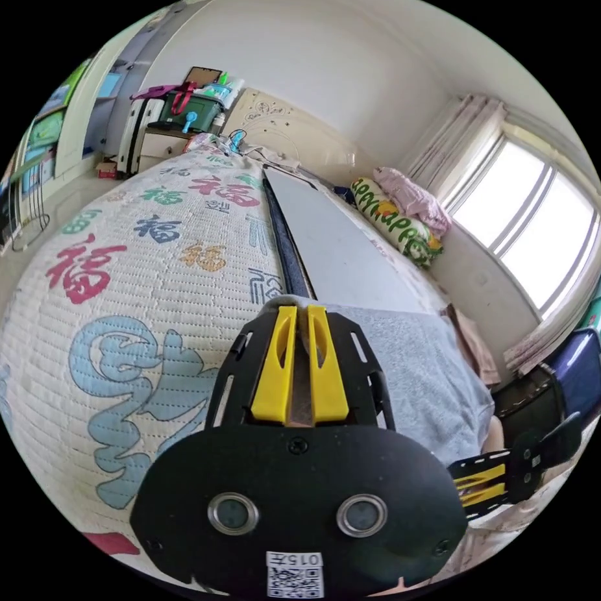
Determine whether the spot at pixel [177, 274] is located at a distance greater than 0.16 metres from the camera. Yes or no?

yes

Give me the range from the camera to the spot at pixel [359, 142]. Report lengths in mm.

That's 1670 millimetres.

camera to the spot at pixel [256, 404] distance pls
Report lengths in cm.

I'd estimate 6.2 centimetres.

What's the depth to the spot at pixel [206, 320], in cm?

It's 20.6 centimetres away.

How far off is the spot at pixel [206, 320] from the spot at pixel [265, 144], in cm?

About 210.9 centimetres apart.

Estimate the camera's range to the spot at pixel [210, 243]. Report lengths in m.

Around 0.296 metres.

